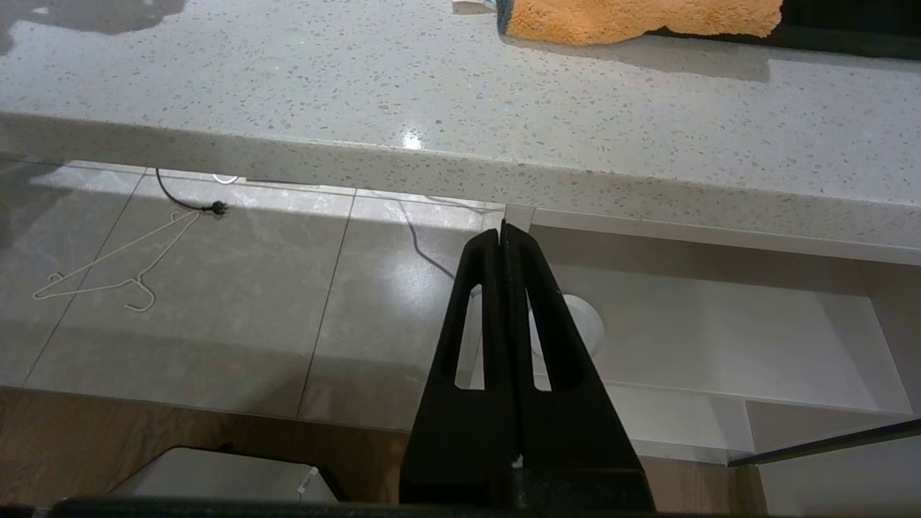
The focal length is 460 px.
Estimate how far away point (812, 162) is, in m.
0.263
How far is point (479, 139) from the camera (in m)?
0.264
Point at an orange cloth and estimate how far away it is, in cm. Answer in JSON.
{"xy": [577, 22], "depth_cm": 29.1}
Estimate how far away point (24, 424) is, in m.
0.996
